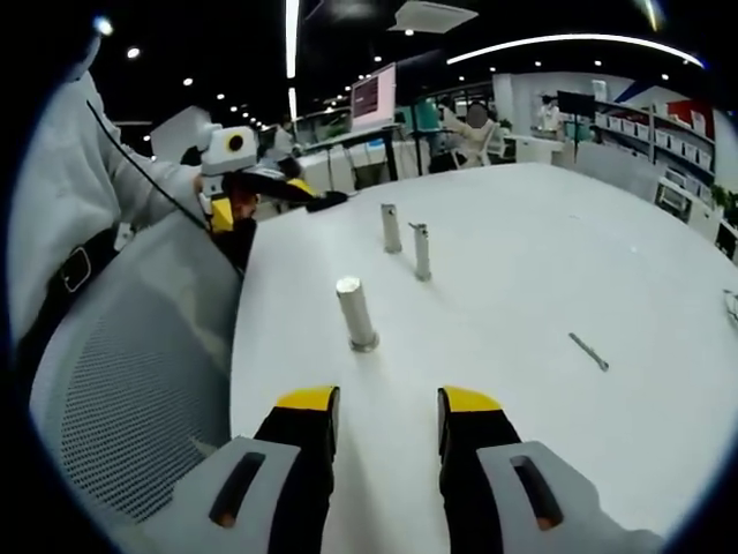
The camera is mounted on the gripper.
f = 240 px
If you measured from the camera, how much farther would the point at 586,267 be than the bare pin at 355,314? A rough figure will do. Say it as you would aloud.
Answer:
Six centimetres
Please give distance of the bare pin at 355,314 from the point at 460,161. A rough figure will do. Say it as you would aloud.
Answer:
Two hundred forty-five centimetres
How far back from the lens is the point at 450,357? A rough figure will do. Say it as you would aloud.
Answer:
Eighteen centimetres
